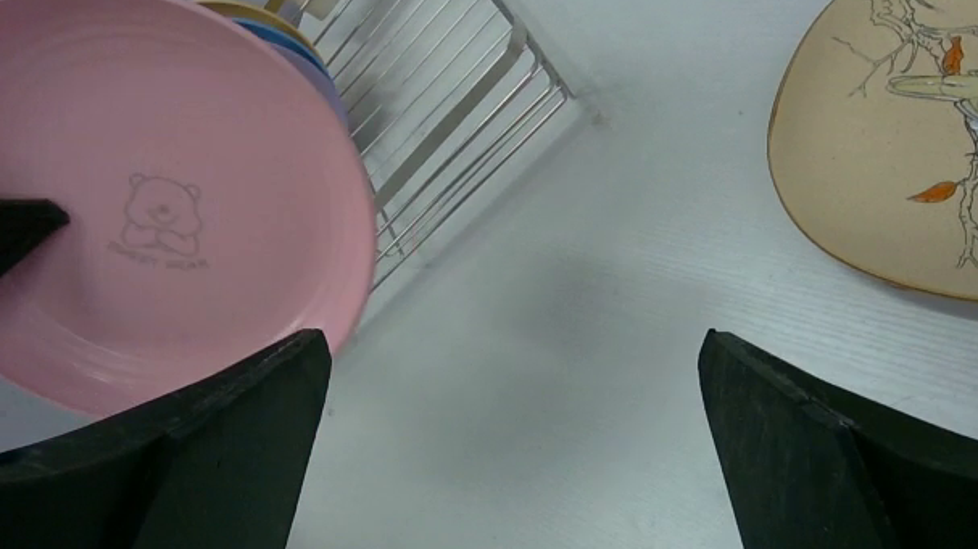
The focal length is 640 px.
If this photo were printed on thin paper and viewed from the printed side, on which side would the pink plate near <210, 179> be: right or left? Left
Splitting the image down the middle and listing items per half, on which half's list, right or left, does the bird-printed plate near <899, 123> not appear? Left
